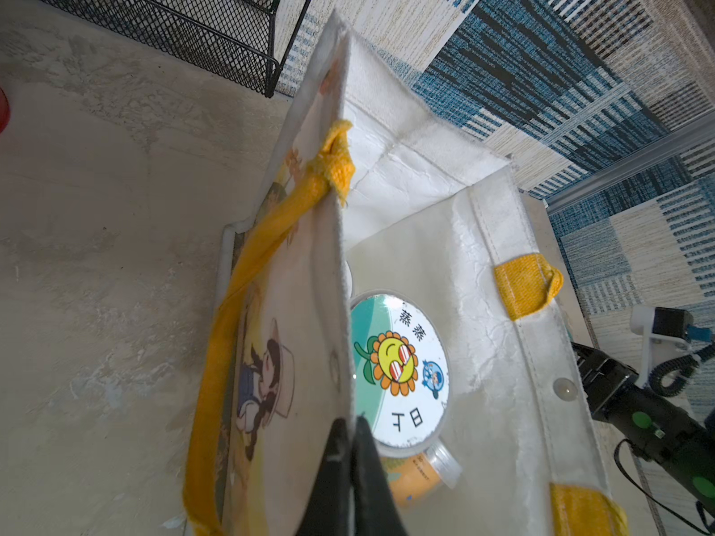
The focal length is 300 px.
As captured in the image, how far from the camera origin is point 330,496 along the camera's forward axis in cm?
6.7

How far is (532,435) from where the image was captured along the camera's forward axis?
8.64 inches

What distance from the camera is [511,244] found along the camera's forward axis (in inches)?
9.42

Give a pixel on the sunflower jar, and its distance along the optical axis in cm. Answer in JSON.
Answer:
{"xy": [401, 370], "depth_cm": 16.6}

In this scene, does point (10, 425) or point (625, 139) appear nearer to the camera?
point (10, 425)

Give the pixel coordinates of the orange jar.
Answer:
[414,478]

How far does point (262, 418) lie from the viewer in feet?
0.43

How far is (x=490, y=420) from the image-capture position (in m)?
0.23

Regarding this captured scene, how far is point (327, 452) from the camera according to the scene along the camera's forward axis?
0.08 metres

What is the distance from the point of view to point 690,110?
1.832 feet

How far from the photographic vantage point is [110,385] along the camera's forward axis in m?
0.23

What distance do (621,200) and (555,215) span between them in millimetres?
138

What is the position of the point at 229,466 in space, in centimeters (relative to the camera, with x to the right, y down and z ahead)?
(-7.6, 10.9, 17.8)

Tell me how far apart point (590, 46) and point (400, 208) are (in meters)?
0.45

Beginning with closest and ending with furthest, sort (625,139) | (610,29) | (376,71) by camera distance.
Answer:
(376,71)
(610,29)
(625,139)

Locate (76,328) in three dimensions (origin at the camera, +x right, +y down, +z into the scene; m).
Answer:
(-0.223, 0.045, 0.234)

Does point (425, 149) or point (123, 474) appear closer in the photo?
point (425, 149)

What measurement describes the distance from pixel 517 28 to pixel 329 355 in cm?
51.4

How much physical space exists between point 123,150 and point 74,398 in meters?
0.21
